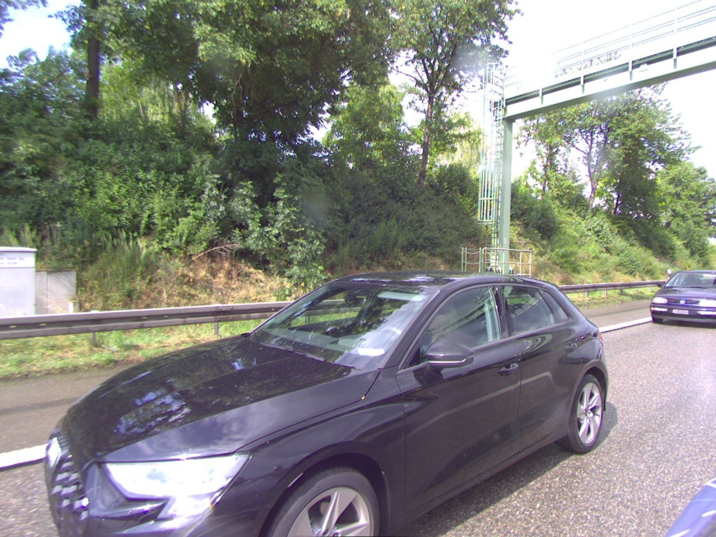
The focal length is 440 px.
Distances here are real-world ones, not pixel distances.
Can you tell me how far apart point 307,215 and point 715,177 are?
5190cm

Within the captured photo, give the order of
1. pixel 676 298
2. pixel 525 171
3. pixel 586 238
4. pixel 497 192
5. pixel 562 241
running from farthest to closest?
pixel 525 171, pixel 586 238, pixel 562 241, pixel 497 192, pixel 676 298

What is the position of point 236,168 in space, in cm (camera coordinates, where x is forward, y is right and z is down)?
(1348, -369, -292)

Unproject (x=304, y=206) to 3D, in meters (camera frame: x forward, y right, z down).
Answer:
(12.95, -1.55, -1.72)

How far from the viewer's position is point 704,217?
45.1m

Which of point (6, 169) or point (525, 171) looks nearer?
point (6, 169)

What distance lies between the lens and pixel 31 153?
10270 millimetres

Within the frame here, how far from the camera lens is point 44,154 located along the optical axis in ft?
36.3

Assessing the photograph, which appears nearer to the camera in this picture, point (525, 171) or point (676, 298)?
point (676, 298)

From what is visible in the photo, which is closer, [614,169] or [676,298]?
[676,298]

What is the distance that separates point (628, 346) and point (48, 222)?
12503 millimetres

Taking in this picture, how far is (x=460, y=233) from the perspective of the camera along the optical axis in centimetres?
2071

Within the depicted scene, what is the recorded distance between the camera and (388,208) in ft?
60.3

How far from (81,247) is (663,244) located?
1784 inches

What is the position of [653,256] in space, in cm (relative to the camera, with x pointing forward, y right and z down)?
(3181, 2132, -82)

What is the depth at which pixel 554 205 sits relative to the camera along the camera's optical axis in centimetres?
2822

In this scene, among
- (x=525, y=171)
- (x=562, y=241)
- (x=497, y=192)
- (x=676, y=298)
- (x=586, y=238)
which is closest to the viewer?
(x=676, y=298)

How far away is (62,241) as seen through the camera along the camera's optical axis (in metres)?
10.2

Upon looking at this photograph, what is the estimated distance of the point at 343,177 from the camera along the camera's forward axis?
1880cm

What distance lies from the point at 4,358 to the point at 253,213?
7.14 m

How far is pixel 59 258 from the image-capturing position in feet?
32.4

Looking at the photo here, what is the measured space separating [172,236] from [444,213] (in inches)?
528

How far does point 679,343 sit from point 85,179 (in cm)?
1381
